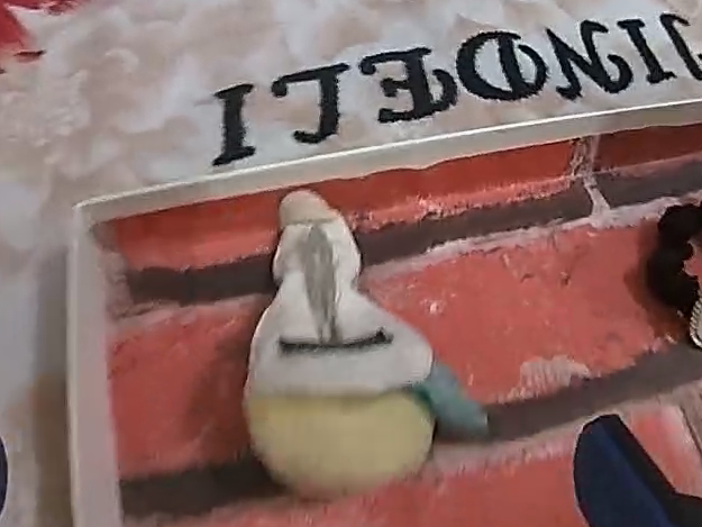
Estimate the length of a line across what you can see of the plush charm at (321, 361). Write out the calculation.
Actual size ≈ 5.5 cm
Endpoints: (247, 416), (388, 313)
Size in pixels = √((388 - 247)² + (416 - 313)²) = 175 px
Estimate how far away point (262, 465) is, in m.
0.218
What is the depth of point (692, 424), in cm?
21.1
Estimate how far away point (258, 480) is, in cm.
21.5
